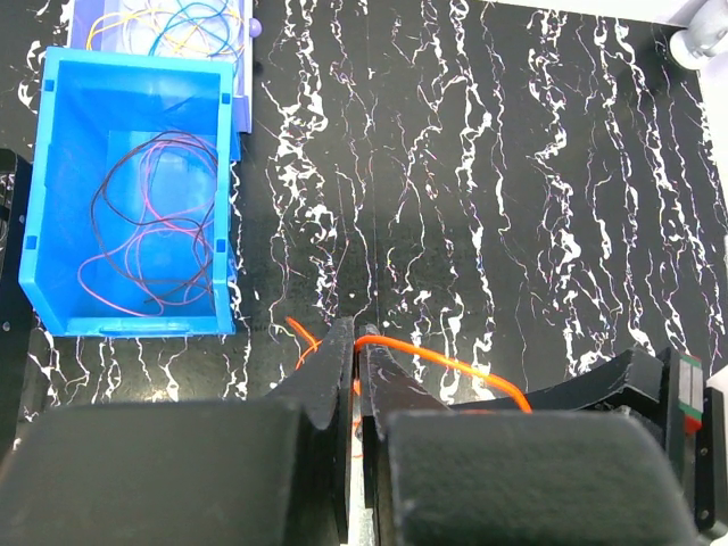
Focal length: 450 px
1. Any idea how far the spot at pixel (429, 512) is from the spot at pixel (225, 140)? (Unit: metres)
0.398
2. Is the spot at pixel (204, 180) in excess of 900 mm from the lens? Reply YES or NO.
NO.
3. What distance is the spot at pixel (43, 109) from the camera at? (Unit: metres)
0.358
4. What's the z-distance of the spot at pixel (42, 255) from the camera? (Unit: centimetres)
34.1
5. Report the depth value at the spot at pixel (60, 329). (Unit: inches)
14.7
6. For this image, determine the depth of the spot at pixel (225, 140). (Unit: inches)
15.1
